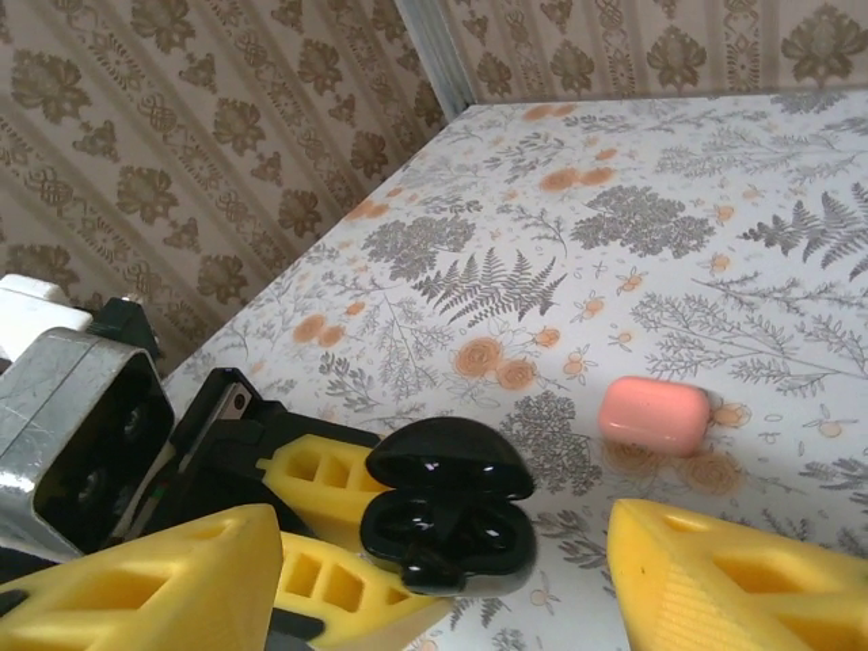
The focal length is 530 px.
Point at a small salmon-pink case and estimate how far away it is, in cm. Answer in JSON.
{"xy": [655, 414], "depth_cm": 30.3}
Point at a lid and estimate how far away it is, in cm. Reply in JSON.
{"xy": [444, 453], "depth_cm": 14.0}
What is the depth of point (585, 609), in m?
0.268
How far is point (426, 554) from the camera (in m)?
0.131
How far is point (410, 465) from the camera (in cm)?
14.5
